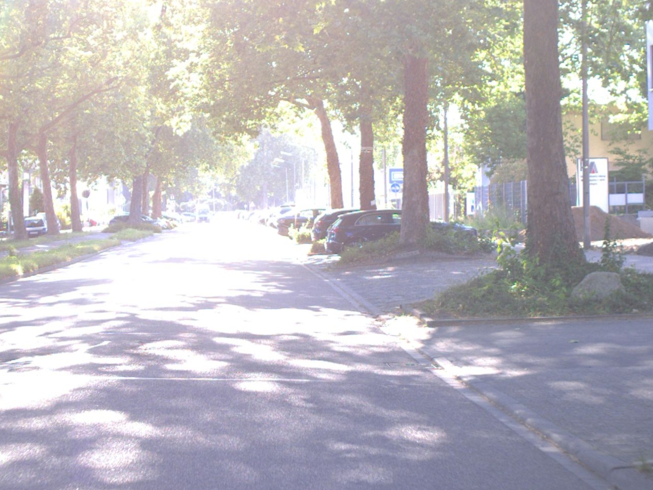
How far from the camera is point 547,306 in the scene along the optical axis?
77.5ft

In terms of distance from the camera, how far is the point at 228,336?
72.0ft

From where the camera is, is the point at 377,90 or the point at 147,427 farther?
the point at 377,90

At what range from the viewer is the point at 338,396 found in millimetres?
14795

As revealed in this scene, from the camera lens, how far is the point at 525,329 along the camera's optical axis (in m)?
22.1

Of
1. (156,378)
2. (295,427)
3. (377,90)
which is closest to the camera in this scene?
(295,427)

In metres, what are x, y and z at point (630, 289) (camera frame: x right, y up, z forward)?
(4.03, -0.59, 23.53)

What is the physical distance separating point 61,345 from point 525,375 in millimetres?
6111

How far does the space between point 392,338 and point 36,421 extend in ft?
32.0

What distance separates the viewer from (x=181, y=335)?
2201 centimetres

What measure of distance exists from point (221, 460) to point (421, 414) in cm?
306

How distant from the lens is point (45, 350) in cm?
1958

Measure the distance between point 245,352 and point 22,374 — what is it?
3645 millimetres

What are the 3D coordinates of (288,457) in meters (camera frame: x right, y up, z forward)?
(-0.24, -1.32, 11.01)

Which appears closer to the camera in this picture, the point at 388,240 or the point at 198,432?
the point at 198,432

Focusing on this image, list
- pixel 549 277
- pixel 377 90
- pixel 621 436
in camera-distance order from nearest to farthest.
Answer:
1. pixel 621 436
2. pixel 549 277
3. pixel 377 90

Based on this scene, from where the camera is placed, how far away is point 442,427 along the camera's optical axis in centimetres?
1289

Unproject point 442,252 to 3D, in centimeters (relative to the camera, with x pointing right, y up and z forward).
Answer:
(296, -18, 4499)

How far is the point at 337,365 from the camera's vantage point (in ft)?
58.8

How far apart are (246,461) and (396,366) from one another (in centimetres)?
744

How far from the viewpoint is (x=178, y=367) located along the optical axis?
17183mm

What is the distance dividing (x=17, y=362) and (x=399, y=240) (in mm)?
28423

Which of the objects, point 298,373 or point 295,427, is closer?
point 295,427
